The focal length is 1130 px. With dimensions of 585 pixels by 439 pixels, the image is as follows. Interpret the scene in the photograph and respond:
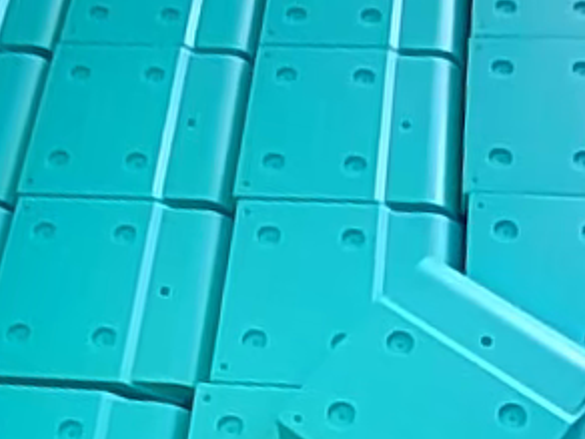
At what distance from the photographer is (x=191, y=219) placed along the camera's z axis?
570mm

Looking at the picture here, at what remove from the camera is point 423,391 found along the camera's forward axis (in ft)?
1.56

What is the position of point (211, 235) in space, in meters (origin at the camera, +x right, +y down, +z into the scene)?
(-0.040, 0.008, 0.565)

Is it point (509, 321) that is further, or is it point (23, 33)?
point (23, 33)

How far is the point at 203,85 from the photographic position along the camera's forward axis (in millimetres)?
618

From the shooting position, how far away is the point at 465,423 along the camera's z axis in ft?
1.53

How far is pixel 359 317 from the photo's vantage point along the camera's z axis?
0.52m

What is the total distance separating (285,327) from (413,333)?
6.7 cm

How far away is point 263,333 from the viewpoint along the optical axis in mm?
529

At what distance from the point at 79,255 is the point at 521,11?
27.2cm

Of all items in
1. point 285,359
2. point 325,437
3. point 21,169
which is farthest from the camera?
point 21,169

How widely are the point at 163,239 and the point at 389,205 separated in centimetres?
11.4

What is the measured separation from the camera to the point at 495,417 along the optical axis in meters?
0.47

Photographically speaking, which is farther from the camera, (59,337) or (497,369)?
(59,337)

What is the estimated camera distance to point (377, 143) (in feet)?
1.91

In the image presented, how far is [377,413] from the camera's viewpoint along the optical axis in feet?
1.56

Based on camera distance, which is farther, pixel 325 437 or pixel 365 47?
pixel 365 47

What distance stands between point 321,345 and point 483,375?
0.08 meters

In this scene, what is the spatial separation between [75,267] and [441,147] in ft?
0.64

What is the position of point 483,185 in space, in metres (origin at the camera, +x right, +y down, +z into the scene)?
(0.095, -0.017, 0.563)

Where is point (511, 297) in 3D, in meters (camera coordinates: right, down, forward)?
(0.103, 0.037, 0.528)

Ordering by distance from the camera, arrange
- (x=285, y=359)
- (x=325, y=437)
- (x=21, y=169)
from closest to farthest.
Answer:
(x=325, y=437)
(x=285, y=359)
(x=21, y=169)

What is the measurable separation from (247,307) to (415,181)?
0.11 m
